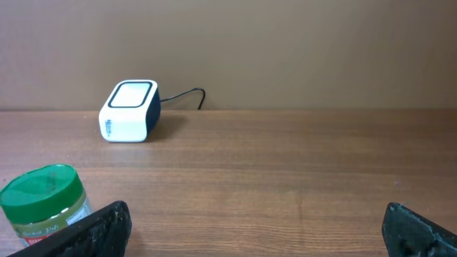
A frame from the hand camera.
**How far apart are the fingertips and the green-lidded jar? A rough figure will do. Don't use digits.**
two hundred sixty millimetres

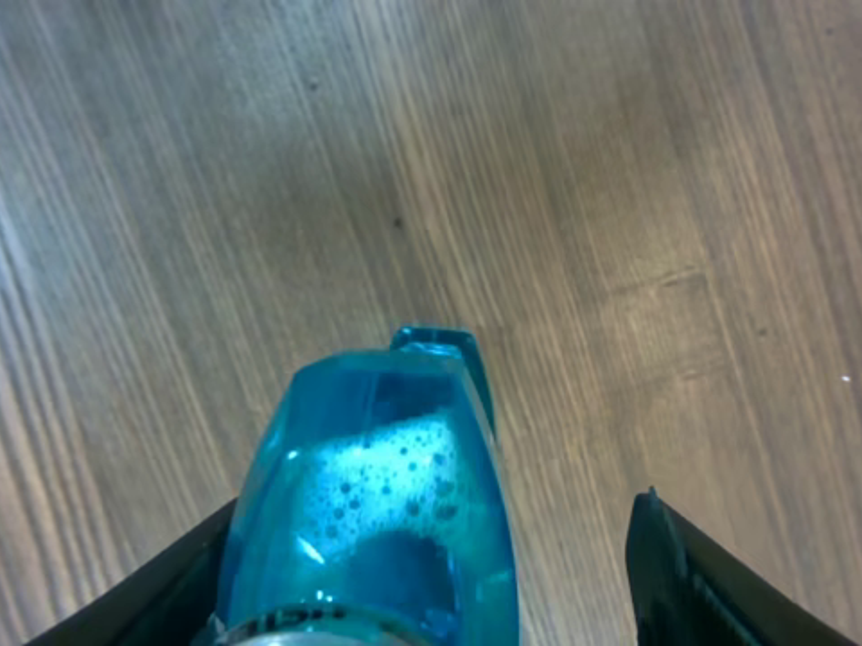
**How far apart are the fingertips and the blue bottle? A rough figure will do. Don't use digits.**
twenty-four millimetres

